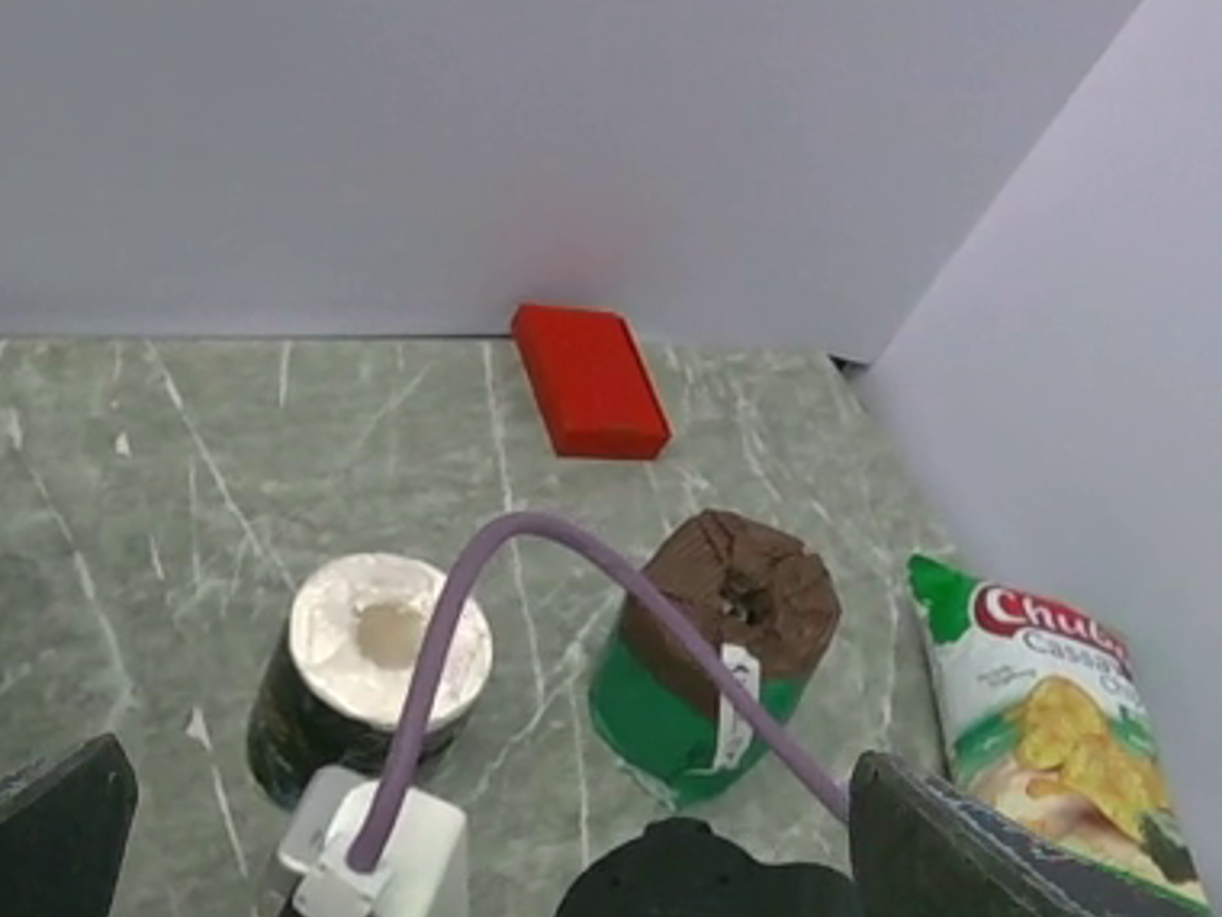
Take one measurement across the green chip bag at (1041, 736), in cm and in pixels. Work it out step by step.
Actual span ≈ 12.9 cm
Opposite edges: (949, 766), (1140, 706)
Span in pixels = sqrt((1140 - 949)^2 + (766 - 706)^2) = 200 px
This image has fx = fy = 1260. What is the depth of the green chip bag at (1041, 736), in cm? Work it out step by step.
Distance = focal length * actual span / span in pixels = 1260 * 12.9 / 200 = 81.3 cm
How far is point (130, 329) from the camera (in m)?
0.821
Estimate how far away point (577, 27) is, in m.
0.737
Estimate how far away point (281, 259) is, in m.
0.813
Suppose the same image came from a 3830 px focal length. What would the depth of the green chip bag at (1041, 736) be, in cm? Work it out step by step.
Distance = focal length * actual span / span in pixels = 3830 * 12.9 / 200 = 247.0 cm
